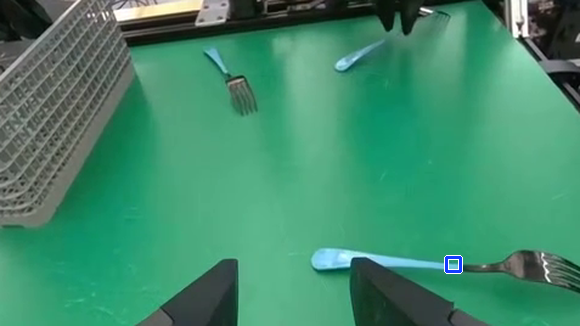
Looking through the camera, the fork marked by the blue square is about 29.4 cm away.
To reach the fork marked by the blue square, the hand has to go right.
